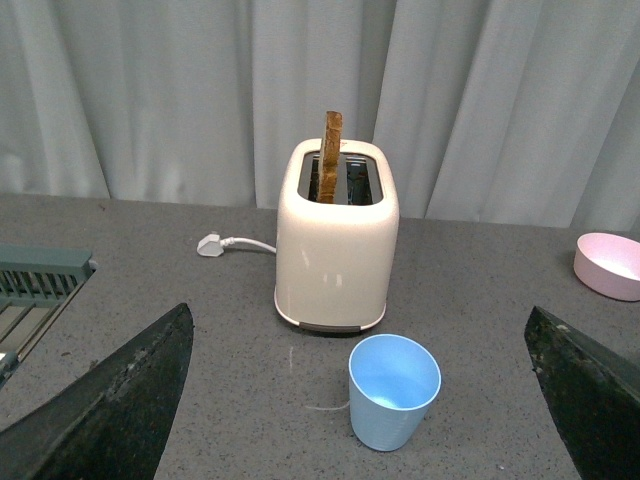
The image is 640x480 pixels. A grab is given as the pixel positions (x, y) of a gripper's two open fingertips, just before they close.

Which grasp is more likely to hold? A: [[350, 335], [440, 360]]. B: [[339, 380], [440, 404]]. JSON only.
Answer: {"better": "B", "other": "slips"}

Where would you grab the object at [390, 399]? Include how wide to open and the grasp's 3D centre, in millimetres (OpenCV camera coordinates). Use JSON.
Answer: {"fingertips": [[341, 374], [440, 405]], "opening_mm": 90, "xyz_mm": [62, 128, 354]}

